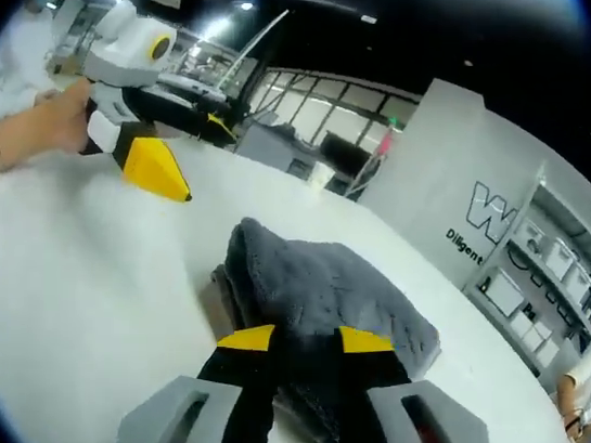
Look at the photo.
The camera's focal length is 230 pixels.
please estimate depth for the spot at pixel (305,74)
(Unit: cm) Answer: About 468.0 cm
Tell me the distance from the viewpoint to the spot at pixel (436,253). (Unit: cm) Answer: About 216.4 cm
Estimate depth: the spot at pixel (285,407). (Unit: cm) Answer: About 9.9 cm
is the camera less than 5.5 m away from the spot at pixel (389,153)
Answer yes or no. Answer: Yes
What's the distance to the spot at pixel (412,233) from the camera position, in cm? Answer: About 236.7 cm
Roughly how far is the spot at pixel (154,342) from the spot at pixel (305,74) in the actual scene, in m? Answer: About 5.848 m
